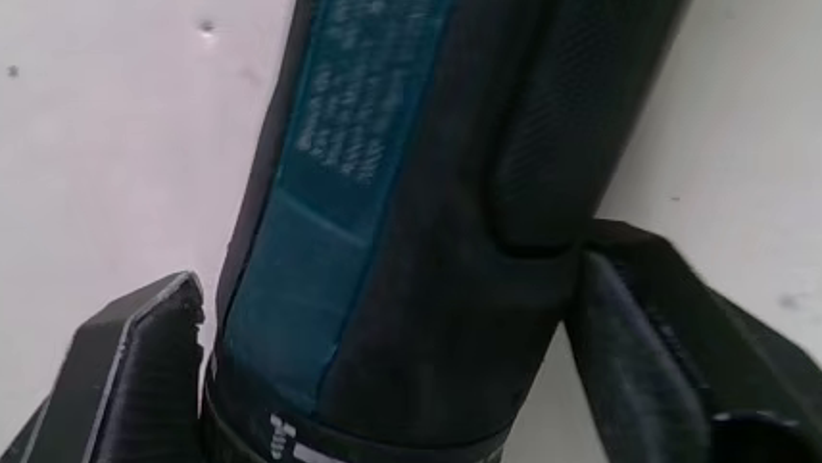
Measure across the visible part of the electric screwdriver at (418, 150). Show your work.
Physical size ≈ 3.7 cm
Opposite edges: (275, 93), (589, 219)
Size in pixels = √((589 − 275)² + (219 − 93)²) = 338 px
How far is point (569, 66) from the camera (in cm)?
7.1
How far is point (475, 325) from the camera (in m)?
0.081
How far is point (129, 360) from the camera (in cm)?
8.2
